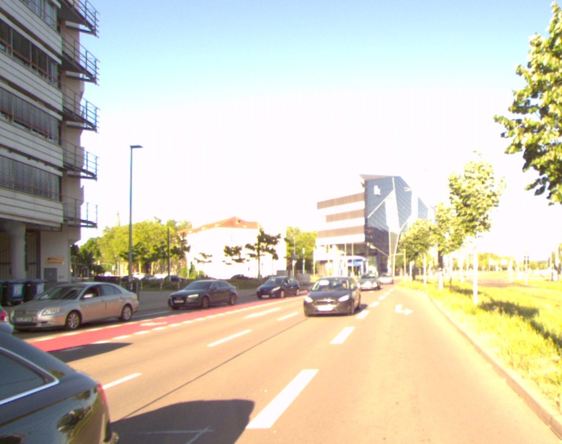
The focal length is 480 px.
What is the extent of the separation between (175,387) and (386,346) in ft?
14.9

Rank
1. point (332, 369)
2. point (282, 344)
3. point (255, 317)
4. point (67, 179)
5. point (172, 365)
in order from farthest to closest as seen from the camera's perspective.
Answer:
1. point (67, 179)
2. point (255, 317)
3. point (282, 344)
4. point (172, 365)
5. point (332, 369)

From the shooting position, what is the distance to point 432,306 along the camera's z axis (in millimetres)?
20561

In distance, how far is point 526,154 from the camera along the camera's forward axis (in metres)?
6.68

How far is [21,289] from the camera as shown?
27792 millimetres

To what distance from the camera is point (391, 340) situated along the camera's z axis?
11246 millimetres

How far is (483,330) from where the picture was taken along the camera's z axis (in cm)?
1040

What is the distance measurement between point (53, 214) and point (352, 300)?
67.9 ft

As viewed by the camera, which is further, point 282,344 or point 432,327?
point 432,327

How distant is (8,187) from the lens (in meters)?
28.0

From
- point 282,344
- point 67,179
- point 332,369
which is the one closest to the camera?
point 332,369

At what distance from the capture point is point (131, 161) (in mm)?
29283

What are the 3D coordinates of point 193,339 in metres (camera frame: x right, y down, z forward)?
(-2.12, 3.16, 13.59)

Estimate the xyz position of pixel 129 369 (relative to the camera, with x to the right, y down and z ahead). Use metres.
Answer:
(-2.66, 2.80, 9.87)

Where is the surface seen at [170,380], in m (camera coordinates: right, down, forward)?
(-1.68, 2.63, 8.45)

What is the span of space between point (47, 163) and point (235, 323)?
19.2 metres

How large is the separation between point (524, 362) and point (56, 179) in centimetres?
3053

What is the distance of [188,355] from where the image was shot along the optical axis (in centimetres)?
1106

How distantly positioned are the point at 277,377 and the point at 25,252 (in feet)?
82.6

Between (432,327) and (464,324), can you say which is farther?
(432,327)

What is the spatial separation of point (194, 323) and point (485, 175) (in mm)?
12043

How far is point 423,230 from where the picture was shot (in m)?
40.2

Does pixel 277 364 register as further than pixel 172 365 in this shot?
No
